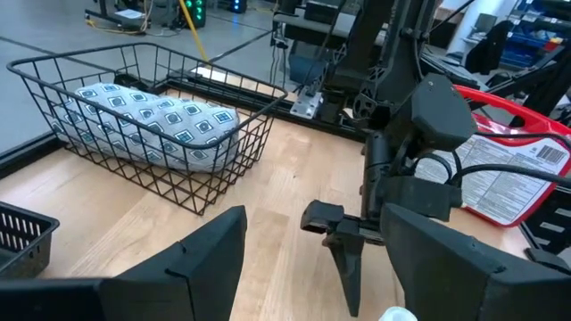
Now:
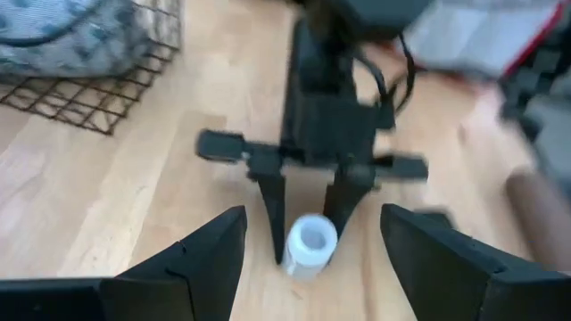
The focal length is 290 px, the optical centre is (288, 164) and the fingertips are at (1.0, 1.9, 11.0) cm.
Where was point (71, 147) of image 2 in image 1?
[172, 220]
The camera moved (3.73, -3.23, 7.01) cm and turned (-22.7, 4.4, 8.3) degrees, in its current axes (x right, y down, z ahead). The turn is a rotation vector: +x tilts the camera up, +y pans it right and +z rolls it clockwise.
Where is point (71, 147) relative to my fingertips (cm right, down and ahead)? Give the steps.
In image 1: (172, 220)
Lens distortion: small
Without the rotation = (172, 220) rotated by (22.7, -4.4, -8.3) degrees = (147, 122)
Parallax in x = 147 - 71 = 76 px
Pixels from centre = 147 - 288 = -141 px
Depth = (focal length * move right - pixels from centre * move ahead) / parallax = (290 * 3.73 - (-141) * 7.01) / 76 = (1081.7 - (-988.41)) / 76 = 2070.11 / 76 = 27.2 cm
Right of the camera ≈ -20.6 cm
Down from the camera ≈ -1.6 cm
From the fingertips = (right, down, depth) - fingertips = (-20.6, -1.6, 27.2) - (1.0, 1.9, 11.0) = (-21.6, -3.5, 16.2) cm
Would the fingertips close on that exact spot? no
